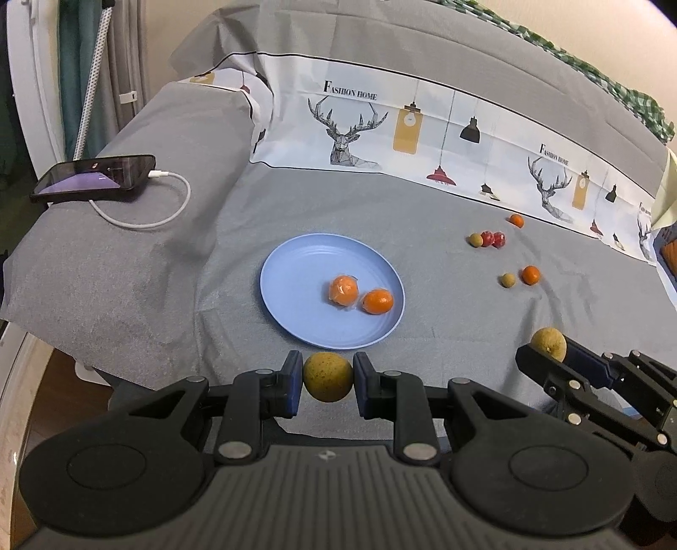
First claim: the small orange @ x=377, y=302 is closer to the camera than the black phone. Second claim: the black phone is closer to the camera than the small orange @ x=377, y=302. Which should be accepted, the first claim or the second claim?
(a) the first claim
(b) the second claim
b
Cutting a taut straight cable from the camera to each object, which object, the black phone or the small orange @ x=377, y=302, gets the longer cable?
(a) the black phone
(b) the small orange
b
Which side of the photo, bottom or top, should a crop start from so that the black phone disappears before the small orange @ x=377, y=302?
(a) bottom
(b) top
b
In a photo editor, should I drag the small orange @ x=377, y=302 right or left to bring it horizontally closer to the black phone?
(a) left
(b) right
a
Sweeping the black phone farther from the small orange @ x=377, y=302: fingers go on which side of the black phone, right or left, in the camera view?
(a) right
(b) left
a
